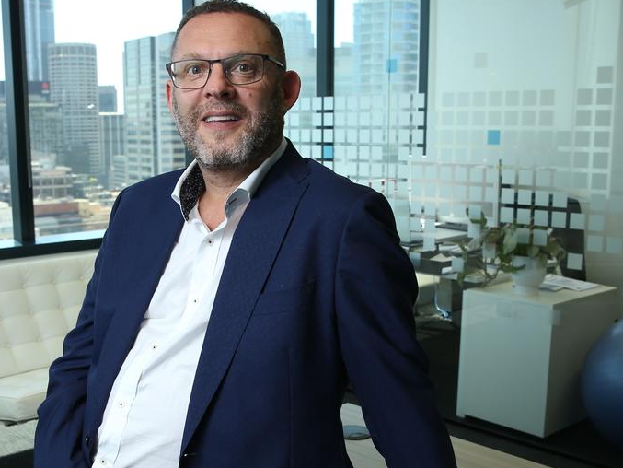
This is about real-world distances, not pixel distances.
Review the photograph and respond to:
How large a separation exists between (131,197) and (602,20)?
2.30m

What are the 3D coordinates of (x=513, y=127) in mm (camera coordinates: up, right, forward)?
(475, 894, 3399)

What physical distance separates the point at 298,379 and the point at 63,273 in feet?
8.94

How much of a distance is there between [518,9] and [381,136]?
97cm

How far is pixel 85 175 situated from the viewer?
4.44 m

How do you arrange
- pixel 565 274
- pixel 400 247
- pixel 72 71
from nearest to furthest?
pixel 400 247 < pixel 565 274 < pixel 72 71

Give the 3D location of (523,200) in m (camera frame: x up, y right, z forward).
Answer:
(0.15, 0.94, 3.41)

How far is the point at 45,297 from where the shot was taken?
3549 millimetres

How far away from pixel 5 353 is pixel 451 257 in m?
2.19

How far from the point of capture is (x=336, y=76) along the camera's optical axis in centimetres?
432

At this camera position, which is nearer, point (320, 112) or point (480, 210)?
point (480, 210)

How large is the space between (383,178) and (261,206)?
274 centimetres

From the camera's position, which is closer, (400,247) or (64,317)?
(400,247)

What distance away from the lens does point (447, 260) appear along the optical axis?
3.78m

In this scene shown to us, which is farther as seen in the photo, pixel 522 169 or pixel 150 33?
pixel 150 33

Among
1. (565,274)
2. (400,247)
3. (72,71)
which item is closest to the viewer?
(400,247)

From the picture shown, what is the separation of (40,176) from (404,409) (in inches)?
139

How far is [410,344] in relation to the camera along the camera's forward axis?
1.23m

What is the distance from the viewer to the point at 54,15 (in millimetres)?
4207

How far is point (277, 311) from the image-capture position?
1242 millimetres

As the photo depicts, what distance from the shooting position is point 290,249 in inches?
50.4

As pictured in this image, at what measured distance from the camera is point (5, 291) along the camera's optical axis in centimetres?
343

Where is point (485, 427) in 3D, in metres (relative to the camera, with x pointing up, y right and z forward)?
(-0.95, 0.84, 3.69)
